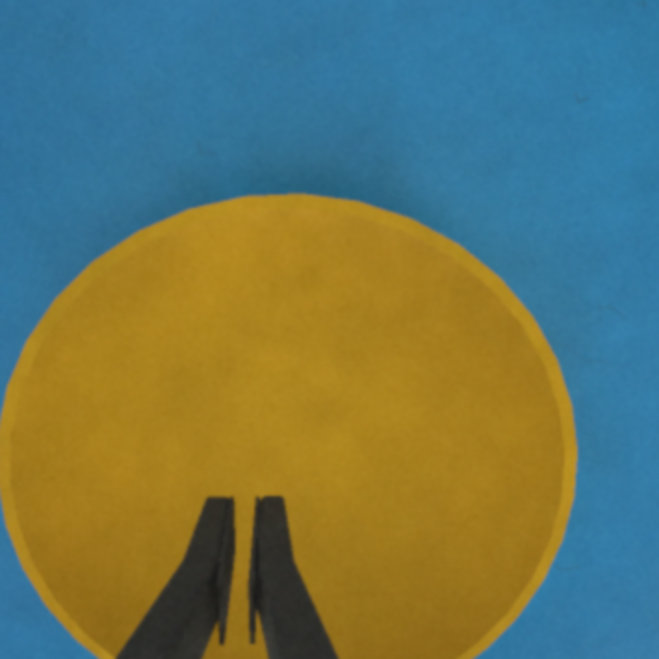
Prompt: To center the bowl at (305, 407) on the gripper's axis, what sideways and vertical motion is required?
Response: 1.4 cm to the right and 0.9 cm up.

Prompt: Where do I need to move, side to side and up and down, to be pointing at the point at (160, 336)?
Response: 2.3 cm to the left and 3.0 cm up.

Prompt: If you want to line up with the point at (403, 114), is it a left or a right move?
Response: Right.

Prompt: For pointing straight at the point at (403, 114), is the needed shift up or down in the camera frame?
Response: Up.

